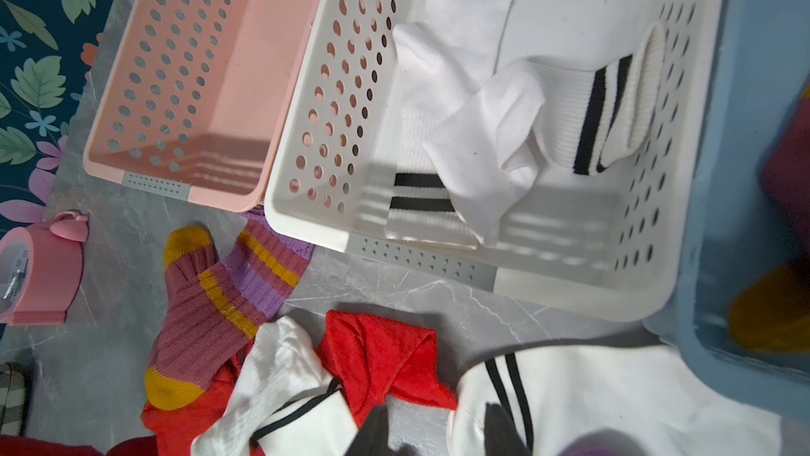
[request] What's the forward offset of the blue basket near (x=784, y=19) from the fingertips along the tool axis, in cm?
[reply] 15.9 centimetres
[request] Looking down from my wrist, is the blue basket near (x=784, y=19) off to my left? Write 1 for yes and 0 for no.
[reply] 0
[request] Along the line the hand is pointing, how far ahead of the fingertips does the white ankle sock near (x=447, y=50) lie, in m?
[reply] 0.227 metres
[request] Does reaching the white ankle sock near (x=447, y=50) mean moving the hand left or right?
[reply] right
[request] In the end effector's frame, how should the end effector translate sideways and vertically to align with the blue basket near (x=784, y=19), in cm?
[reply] right by 21.3 centimetres / up by 12.0 centimetres
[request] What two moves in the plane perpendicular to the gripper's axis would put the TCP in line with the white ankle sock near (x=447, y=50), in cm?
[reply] right by 1.4 centimetres / up by 11.0 centimetres
